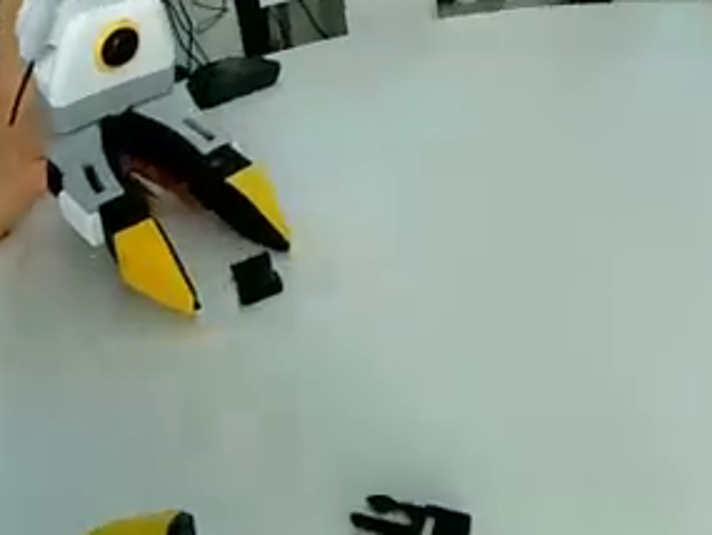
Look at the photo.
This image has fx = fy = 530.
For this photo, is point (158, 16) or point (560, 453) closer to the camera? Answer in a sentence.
That would be point (560, 453).
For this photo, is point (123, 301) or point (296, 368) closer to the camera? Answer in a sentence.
That would be point (296, 368).
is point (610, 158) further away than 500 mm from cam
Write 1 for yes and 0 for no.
0
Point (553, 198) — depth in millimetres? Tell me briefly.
Estimated at 254 mm.
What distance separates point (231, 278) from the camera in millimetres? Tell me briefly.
Maybe 249 mm.
